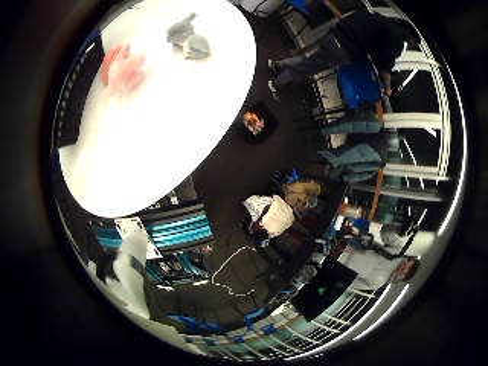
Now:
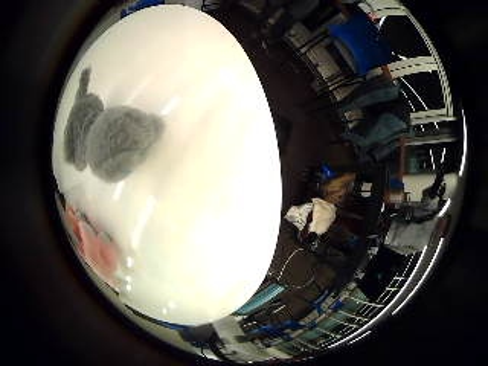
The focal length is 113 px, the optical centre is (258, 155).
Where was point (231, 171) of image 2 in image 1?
[224, 80]
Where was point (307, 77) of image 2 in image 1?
[312, 103]
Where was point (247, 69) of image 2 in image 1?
[252, 54]
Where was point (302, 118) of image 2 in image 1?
[292, 130]
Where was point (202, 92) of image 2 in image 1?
[229, 52]
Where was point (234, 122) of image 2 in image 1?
[235, 67]
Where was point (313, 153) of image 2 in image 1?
[290, 162]
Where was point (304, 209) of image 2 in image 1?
[262, 200]
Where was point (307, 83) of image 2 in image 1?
[309, 107]
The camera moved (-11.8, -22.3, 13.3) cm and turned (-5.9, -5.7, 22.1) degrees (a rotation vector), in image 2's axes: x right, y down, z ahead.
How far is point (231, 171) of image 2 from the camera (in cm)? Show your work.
Match in image 1: (224, 80)
Lens distortion: too large to triangulate
Depth ≈ 14.7 cm
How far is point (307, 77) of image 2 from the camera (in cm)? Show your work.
Match in image 1: (312, 103)
Lens distortion: too large to triangulate
Depth ≈ 146.6 cm
